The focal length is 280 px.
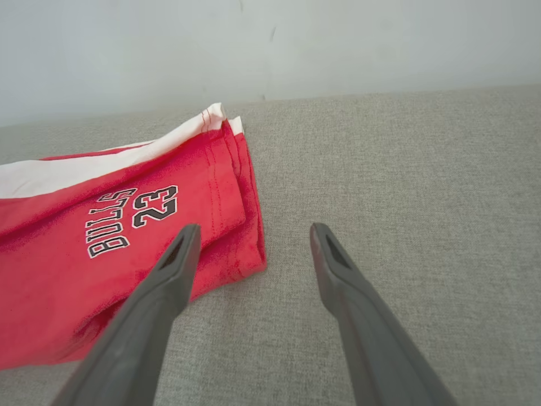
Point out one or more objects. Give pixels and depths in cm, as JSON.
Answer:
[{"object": "shorts", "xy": [17, 254], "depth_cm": 16.5}]

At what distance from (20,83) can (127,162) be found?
45.4 cm

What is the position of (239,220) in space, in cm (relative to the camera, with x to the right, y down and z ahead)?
(-1.7, 1.0, 15.4)

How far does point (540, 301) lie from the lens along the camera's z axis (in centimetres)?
12.7

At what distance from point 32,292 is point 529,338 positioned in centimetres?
24.8

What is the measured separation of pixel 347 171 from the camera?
7.41 inches

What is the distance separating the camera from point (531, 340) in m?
0.118

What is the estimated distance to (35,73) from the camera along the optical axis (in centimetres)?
42.8

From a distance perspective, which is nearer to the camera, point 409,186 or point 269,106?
point 409,186

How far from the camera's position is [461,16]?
0.286 metres

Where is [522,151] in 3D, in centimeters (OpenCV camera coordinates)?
(16.7, -3.4, 18.1)

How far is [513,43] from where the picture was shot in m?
0.296

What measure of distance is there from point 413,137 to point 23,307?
0.266m

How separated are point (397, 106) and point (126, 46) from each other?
14.25 inches

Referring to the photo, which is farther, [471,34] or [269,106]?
[471,34]

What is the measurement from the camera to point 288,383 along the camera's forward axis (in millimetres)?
122

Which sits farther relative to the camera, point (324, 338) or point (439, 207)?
point (439, 207)

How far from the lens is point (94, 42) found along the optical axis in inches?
14.57
